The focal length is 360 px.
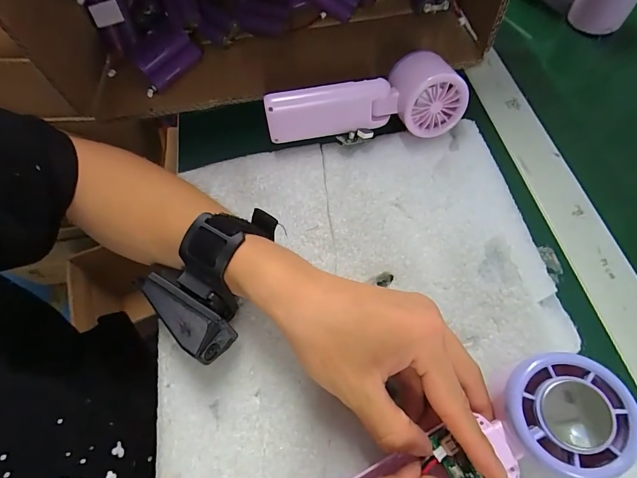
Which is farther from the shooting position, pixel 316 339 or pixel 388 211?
pixel 388 211

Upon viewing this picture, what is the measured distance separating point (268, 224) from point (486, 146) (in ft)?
0.675

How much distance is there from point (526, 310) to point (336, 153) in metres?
0.193

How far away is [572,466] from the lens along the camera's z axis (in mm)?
165

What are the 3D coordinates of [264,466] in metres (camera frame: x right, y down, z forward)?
(-0.032, 0.136, 0.215)

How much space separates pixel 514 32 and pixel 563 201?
0.258 m

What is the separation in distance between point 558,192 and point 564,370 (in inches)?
7.08

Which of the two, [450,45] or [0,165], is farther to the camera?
[450,45]

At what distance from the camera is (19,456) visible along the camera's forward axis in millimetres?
193

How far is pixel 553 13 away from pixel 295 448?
21.14 inches

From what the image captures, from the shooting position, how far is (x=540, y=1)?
1.396 ft

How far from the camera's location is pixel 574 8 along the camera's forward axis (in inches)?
15.74

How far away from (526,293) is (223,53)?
386mm

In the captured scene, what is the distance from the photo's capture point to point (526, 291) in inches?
10.02

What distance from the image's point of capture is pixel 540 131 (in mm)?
334

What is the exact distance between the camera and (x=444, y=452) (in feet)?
0.623

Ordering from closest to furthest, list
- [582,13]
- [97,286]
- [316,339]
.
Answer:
[316,339] < [582,13] < [97,286]

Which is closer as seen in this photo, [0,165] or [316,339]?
[316,339]

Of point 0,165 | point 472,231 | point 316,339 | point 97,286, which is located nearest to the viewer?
point 316,339

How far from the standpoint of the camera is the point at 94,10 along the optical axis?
38.1 cm

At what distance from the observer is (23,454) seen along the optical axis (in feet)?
0.638

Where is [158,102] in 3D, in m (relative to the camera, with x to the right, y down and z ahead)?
(-0.166, -0.141, 0.375)

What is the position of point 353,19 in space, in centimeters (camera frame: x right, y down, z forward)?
(4.1, -25.8, 42.7)
